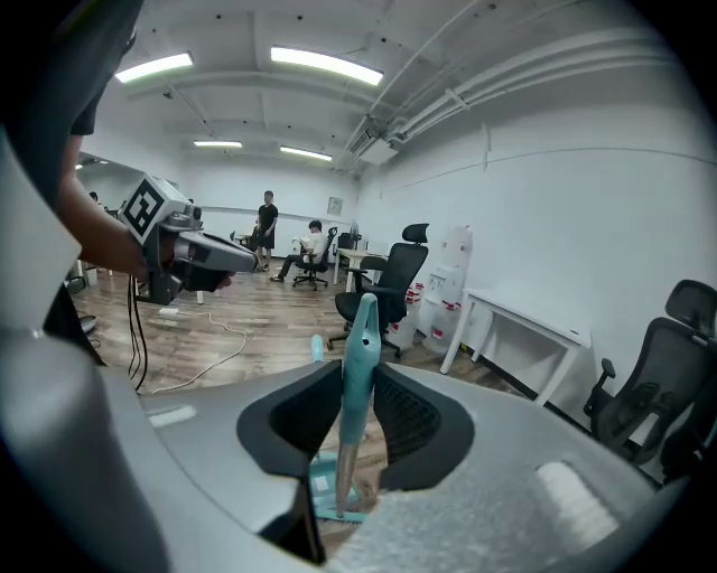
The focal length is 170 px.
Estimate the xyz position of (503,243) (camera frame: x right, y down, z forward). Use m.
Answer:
(1.344, -0.355, 1.271)

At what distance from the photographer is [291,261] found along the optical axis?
3.017 metres

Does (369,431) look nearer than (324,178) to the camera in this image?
Yes

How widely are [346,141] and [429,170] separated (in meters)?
2.362

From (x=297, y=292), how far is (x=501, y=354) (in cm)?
273.0

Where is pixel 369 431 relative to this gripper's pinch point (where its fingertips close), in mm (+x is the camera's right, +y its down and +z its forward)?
(61, 791, 652)

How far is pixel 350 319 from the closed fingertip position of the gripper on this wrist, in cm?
110.3

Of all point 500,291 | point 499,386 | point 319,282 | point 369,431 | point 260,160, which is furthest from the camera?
point 260,160

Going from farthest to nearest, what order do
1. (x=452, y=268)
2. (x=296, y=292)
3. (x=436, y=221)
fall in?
(x=296, y=292) > (x=436, y=221) > (x=452, y=268)

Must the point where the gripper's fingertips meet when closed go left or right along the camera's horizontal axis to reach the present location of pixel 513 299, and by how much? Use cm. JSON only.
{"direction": "right", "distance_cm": 121.9}

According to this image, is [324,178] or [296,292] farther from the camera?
[324,178]

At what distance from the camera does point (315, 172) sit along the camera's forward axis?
437.5cm

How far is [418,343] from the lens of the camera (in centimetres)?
170.0

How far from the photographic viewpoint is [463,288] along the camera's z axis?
1.701 meters

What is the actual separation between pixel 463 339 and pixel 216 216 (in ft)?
20.304

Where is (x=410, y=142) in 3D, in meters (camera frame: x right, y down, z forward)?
(0.957, -2.606, 2.559)

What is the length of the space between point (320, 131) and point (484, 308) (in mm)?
4429

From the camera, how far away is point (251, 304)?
1895 mm

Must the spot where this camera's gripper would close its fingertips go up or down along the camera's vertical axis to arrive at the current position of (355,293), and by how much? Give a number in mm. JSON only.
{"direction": "down", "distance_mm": 66}

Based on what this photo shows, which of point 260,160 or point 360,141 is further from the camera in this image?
point 260,160

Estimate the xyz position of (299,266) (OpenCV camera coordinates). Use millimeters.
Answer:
(-1056, -255, 2865)

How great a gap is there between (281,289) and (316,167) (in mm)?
3898

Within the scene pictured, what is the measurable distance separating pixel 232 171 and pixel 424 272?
18.146ft

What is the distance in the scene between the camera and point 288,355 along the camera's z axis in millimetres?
1233

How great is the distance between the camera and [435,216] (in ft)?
6.922

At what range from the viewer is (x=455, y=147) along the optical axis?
66.82 inches

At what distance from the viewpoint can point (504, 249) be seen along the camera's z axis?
4.137 ft
